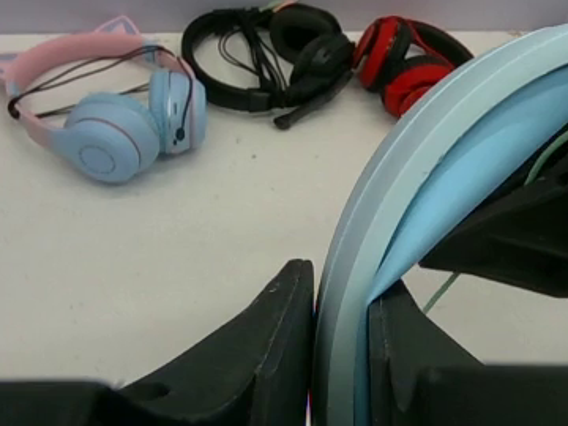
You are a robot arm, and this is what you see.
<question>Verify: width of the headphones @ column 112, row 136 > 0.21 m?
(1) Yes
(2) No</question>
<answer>(2)</answer>
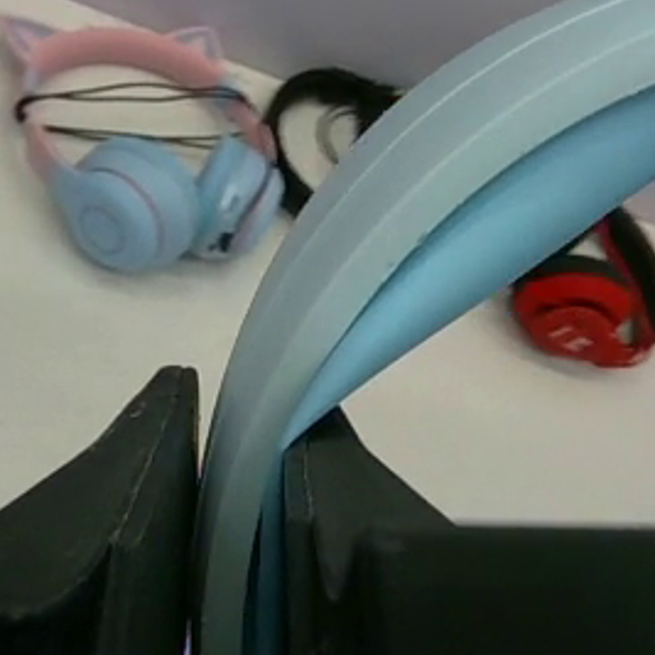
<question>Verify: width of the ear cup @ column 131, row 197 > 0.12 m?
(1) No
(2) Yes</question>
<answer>(1)</answer>
